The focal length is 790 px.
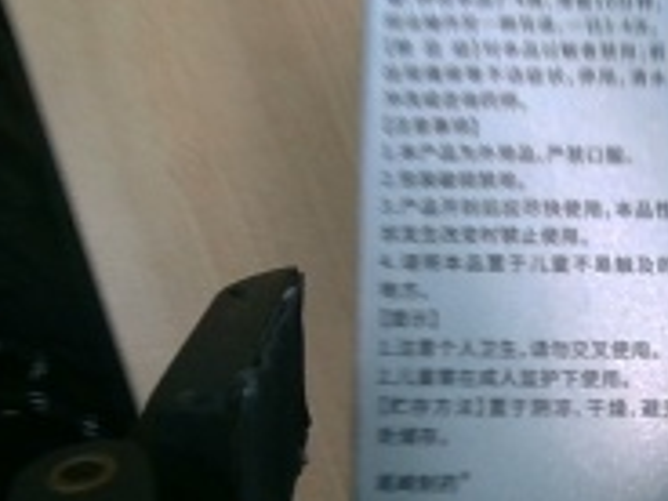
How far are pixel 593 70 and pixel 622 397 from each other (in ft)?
0.102

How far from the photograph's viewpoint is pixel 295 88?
185 mm

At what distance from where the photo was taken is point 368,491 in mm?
83

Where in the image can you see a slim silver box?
(524, 121)

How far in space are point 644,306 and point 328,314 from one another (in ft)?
0.359

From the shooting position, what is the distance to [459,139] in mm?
89

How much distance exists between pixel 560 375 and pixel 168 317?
0.114 metres

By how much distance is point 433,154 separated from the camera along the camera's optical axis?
0.292ft

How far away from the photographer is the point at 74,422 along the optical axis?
230 mm

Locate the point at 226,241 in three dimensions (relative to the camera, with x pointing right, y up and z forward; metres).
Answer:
(-0.023, 0.002, 0.181)

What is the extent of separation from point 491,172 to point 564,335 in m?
0.020

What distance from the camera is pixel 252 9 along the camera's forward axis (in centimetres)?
19.1

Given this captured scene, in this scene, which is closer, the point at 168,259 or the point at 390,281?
the point at 390,281

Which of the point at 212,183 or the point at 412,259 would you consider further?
the point at 212,183

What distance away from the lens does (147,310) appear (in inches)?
7.11

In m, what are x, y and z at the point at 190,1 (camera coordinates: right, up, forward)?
(-0.033, 0.059, 0.193)

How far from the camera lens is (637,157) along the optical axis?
0.072 meters
